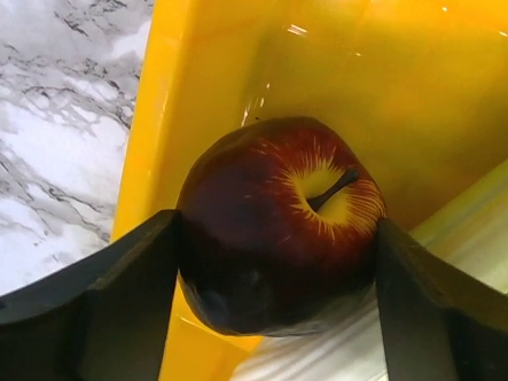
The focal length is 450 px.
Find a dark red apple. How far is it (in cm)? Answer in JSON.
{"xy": [257, 201], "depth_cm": 11.6}
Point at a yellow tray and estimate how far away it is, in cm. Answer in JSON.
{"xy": [171, 109], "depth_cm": 12.7}
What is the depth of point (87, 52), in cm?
19.7
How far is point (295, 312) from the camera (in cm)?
11.6
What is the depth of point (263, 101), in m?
0.18
